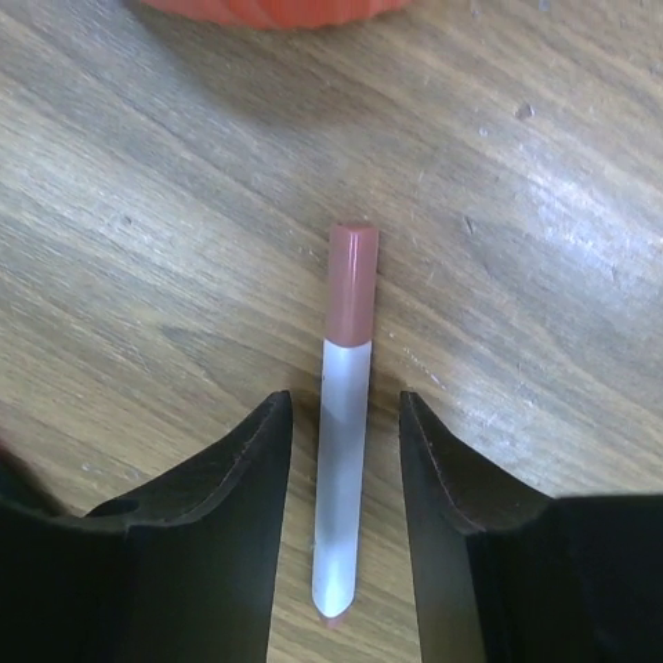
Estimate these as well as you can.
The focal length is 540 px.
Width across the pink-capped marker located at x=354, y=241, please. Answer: 12 mm
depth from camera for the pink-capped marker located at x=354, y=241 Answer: 134 mm
